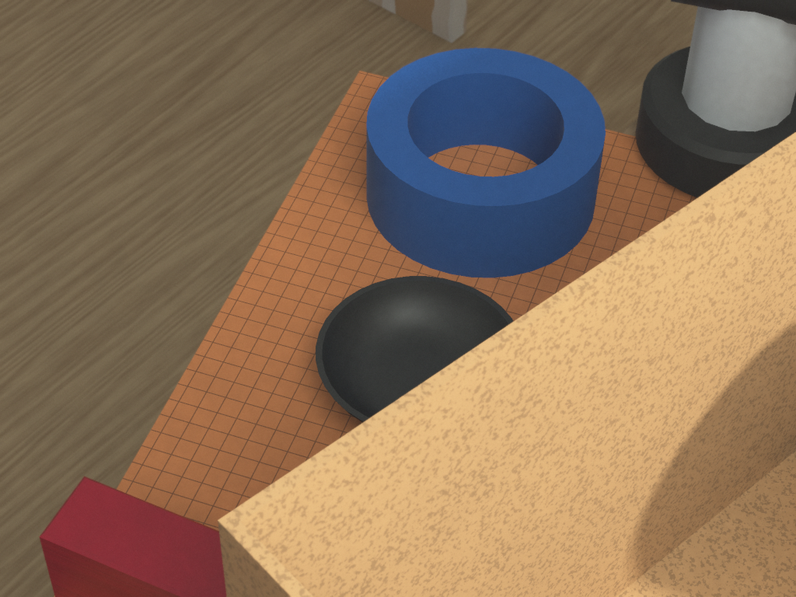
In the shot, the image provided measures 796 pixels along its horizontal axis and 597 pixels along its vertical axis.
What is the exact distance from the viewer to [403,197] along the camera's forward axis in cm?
75.9

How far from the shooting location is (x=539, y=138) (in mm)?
818

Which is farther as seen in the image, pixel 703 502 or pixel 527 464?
pixel 703 502

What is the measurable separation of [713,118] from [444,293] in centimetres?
16.9

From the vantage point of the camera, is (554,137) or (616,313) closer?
(616,313)

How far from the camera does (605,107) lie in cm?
215.2

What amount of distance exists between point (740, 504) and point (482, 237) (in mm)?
173

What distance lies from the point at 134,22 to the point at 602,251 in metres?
1.59

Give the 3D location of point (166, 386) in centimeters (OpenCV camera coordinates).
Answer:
(-26.0, 9.9, 181.4)

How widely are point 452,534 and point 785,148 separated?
6.39 inches

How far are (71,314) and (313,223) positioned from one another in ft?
3.74

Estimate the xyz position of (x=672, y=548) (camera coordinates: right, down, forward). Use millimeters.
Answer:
(114, 103, 667)

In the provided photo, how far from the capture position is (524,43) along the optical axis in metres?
2.24

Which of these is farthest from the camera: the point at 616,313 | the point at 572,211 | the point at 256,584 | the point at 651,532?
the point at 572,211

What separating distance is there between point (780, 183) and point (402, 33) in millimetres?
1766

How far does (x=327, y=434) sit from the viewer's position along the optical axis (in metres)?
0.71

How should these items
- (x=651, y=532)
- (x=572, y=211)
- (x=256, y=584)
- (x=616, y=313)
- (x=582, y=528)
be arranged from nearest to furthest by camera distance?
1. (x=256, y=584)
2. (x=616, y=313)
3. (x=582, y=528)
4. (x=651, y=532)
5. (x=572, y=211)

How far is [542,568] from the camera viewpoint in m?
0.58

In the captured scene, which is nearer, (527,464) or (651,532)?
(527,464)

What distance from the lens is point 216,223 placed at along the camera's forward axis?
1993 mm

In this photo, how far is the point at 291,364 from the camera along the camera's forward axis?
737mm

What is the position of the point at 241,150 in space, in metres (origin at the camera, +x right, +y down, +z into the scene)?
(-0.203, -0.192, 2.084)

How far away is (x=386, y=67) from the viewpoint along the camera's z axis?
2.20 metres
